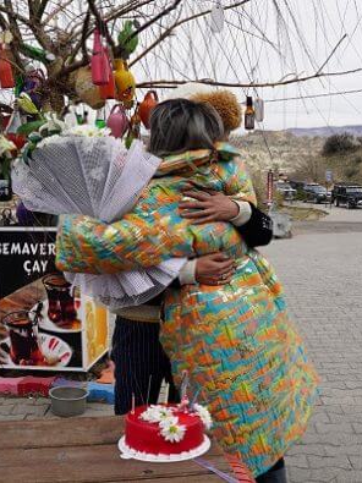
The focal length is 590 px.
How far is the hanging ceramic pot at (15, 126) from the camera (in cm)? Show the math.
Edges: (15, 105), (15, 147)
Actual size: about 23.0 cm
Apparent size = 147 - 105 = 42 px
Distance from the camera = focal length * actual size / apparent size = 590 * 23.0 / 42 = 323.1 cm
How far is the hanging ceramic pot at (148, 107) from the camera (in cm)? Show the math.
Edges: (154, 90), (142, 124)
Actual size: about 20.7 cm
Apparent size = sqrt((154 - 142)^2 + (124 - 90)^2) = 36 px
Distance from the camera = focal length * actual size / apparent size = 590 * 20.7 / 36 = 339.2 cm
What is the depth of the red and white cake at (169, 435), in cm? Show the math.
Edges: (117, 444), (209, 435)
Actual size: about 26.0 cm
Apparent size = sqrt((209 - 117)^2 + (444 - 435)^2) = 92 px
Distance from the camera = focal length * actual size / apparent size = 590 * 26.0 / 92 = 166.7 cm
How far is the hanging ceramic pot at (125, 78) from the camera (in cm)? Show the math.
Edges: (121, 59), (127, 102)
Actual size: about 23.2 cm
Apparent size = sqrt((127 - 121)^2 + (102 - 59)^2) = 43 px
Distance from the camera = focal length * actual size / apparent size = 590 * 23.2 / 43 = 318.3 cm
